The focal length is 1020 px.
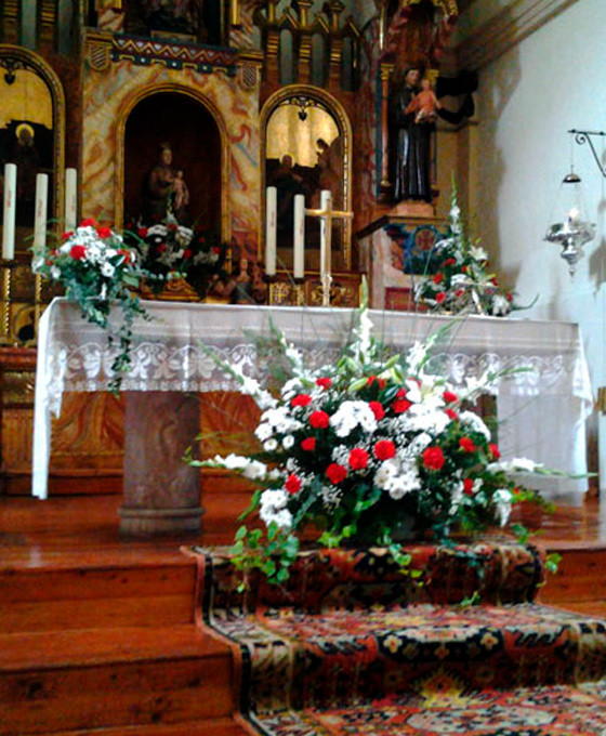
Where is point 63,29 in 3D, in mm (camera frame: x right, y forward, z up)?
(-2005, 8562, 2829)

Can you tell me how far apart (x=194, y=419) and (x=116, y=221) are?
11.9 feet

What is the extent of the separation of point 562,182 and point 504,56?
176 centimetres

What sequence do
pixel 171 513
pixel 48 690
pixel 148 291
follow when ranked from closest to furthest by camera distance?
pixel 48 690
pixel 171 513
pixel 148 291

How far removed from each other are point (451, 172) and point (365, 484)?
19.5ft

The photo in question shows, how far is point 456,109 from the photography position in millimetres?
9656

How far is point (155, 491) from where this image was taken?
477cm

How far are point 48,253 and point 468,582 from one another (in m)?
2.41

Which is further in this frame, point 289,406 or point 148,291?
point 148,291

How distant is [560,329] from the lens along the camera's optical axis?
5.61 m

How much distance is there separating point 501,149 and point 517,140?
11.3 inches

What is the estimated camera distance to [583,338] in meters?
7.68

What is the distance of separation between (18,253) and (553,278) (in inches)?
166

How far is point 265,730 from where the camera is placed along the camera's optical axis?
123 inches

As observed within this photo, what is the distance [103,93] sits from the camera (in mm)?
8109

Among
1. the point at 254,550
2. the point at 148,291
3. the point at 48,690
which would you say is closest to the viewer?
the point at 48,690

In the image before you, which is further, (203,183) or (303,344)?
(203,183)

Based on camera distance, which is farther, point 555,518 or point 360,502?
point 555,518

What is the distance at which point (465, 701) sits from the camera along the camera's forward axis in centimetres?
344

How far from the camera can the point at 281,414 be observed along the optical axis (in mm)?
4262

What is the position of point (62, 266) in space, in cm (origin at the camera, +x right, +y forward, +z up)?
(-109, 462, 46)

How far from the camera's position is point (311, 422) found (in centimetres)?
416

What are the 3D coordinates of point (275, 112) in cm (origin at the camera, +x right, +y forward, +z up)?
(-24, 893, 223)
